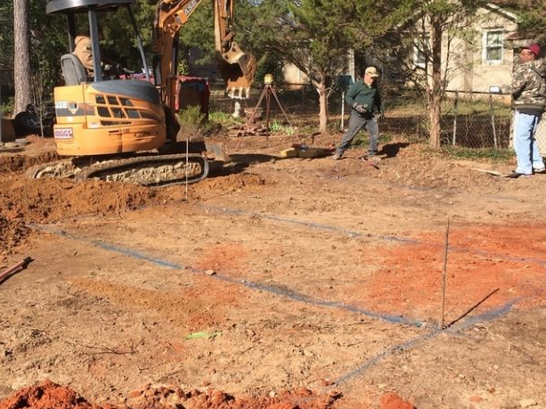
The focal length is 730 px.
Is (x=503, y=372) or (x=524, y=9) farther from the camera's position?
(x=524, y=9)

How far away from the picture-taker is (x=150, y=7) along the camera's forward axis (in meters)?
24.6

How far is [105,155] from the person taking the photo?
38.0ft

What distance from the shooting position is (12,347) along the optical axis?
5.37 meters

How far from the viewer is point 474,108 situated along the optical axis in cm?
1930

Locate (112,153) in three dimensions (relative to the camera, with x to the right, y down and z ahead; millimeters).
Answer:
(-2502, -792, 11218)

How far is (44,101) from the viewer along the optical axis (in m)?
23.8

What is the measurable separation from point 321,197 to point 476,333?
5.80 meters

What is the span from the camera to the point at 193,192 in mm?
11499

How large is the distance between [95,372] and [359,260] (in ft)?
11.4

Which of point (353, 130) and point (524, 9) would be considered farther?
point (353, 130)

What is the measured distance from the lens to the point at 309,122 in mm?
23005

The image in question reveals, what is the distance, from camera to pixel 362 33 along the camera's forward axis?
15.5 m

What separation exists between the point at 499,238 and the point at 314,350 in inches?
159

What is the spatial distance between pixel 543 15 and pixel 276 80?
16.3 metres

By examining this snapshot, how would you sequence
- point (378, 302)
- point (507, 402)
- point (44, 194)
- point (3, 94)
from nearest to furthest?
point (507, 402) < point (378, 302) < point (44, 194) < point (3, 94)

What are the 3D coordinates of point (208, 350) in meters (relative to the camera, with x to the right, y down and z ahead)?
(-0.47, 1.07, 5.34)

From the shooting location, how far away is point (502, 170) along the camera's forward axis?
13130 mm

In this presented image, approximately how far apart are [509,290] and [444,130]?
455 inches

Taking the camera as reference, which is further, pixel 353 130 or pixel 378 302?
pixel 353 130

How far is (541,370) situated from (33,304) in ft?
13.5

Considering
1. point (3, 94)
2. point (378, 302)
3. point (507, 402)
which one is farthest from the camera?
point (3, 94)

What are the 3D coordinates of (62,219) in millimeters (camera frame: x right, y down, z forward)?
(-2834, 204, 9666)
